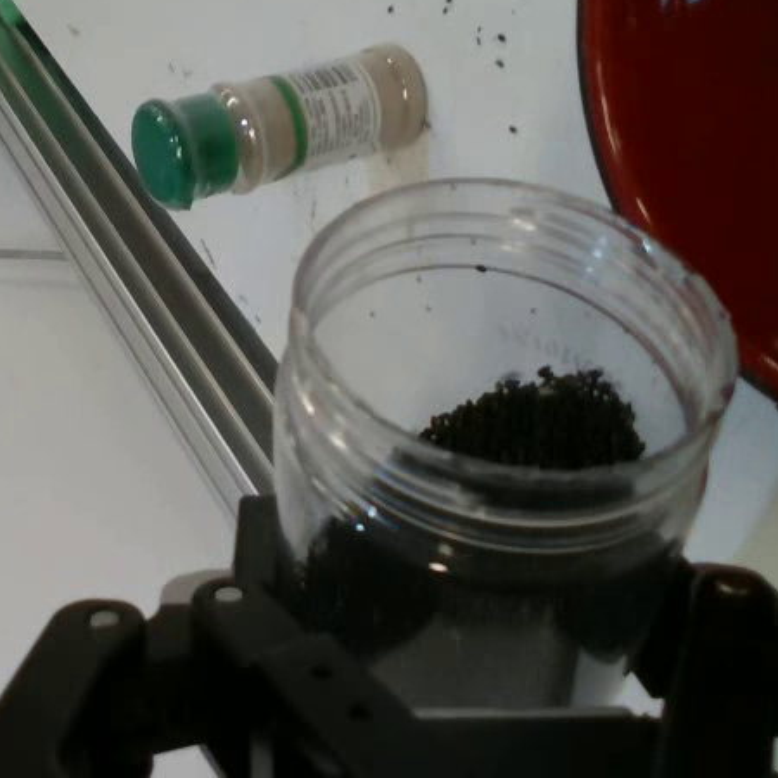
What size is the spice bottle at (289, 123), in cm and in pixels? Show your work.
Real size ≈ 11.0 cm
Edge pixels: (137, 162), (424, 90)
Size in the image = √((424 − 137)² + (162 − 90)²) = 296 px
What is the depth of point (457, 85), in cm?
36.8
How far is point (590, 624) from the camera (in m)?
0.138
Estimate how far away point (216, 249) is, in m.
0.577
